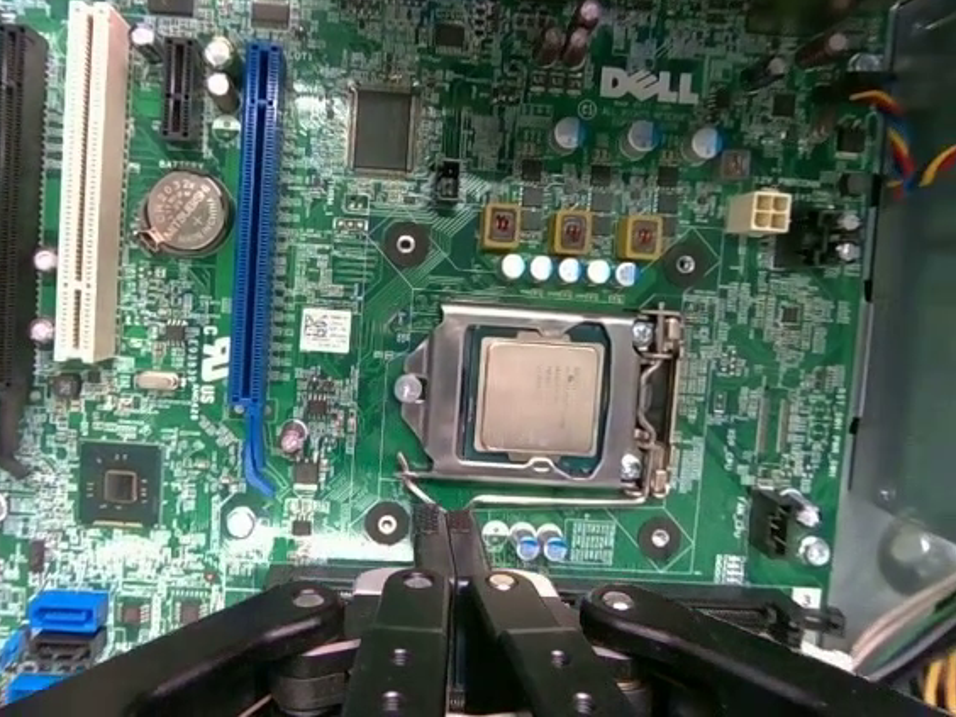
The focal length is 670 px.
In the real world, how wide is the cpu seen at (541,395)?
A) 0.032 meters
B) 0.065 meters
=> A)
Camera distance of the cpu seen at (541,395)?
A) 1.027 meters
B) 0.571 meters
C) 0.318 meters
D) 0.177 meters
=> D)
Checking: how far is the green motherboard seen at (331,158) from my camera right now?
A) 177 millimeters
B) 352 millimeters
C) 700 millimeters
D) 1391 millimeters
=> A)
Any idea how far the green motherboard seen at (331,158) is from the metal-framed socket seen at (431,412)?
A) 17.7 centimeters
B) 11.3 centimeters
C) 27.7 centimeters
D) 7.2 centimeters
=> D)
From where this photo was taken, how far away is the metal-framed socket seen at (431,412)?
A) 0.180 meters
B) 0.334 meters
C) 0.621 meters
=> A)
